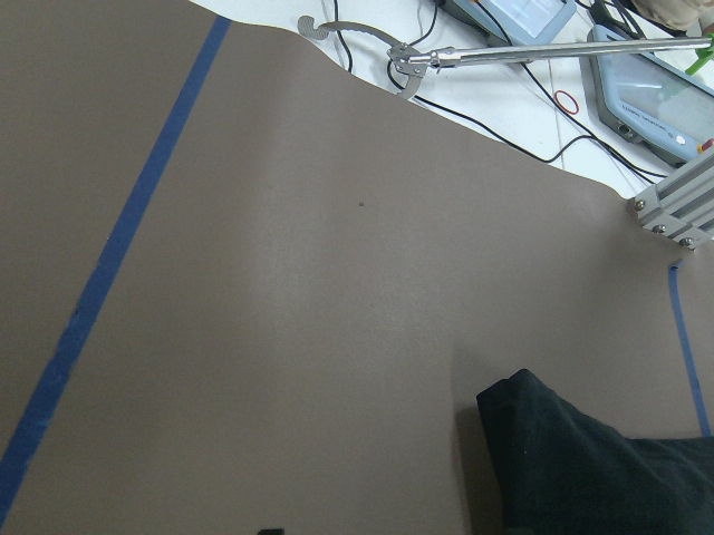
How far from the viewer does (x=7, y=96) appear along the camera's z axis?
0.267 m

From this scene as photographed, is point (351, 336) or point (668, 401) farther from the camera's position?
point (668, 401)

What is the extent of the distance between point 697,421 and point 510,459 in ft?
0.576

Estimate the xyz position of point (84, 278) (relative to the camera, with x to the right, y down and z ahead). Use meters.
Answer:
(-0.127, 0.004, 0.240)

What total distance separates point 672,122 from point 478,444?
2.300ft

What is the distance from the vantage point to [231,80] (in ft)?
1.102

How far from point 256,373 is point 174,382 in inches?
1.48

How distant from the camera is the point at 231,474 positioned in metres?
0.227

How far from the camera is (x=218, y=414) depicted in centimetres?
23.6

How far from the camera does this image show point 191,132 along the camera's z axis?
0.304 meters

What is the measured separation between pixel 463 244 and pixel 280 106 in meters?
0.153

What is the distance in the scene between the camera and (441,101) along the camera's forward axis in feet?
1.982

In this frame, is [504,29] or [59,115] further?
[504,29]

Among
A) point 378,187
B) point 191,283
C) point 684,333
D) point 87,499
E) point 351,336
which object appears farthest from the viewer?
point 684,333

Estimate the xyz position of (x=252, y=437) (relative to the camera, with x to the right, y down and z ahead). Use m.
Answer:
(-0.048, 0.077, 0.238)

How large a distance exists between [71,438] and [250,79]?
0.241m

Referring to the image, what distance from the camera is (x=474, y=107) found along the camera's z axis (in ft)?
2.057

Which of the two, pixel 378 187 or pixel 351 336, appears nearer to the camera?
pixel 351 336

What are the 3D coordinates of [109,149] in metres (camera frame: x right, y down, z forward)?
(-0.132, -0.064, 0.277)

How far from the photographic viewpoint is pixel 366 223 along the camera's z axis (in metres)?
0.326

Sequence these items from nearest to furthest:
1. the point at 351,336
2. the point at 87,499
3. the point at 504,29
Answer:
the point at 87,499 → the point at 351,336 → the point at 504,29

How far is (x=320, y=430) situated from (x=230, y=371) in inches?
2.06

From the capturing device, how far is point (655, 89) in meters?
0.801
